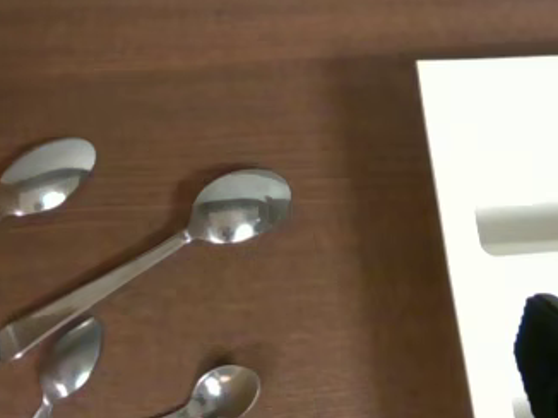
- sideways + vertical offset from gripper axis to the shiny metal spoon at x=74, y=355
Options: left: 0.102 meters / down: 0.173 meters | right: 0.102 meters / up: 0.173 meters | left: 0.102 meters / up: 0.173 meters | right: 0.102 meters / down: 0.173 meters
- left: 0.102 meters / down: 0.173 meters
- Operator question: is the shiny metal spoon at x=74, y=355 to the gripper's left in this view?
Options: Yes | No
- Yes
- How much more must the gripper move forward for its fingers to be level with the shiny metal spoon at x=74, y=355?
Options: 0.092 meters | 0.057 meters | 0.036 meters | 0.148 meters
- 0.148 meters
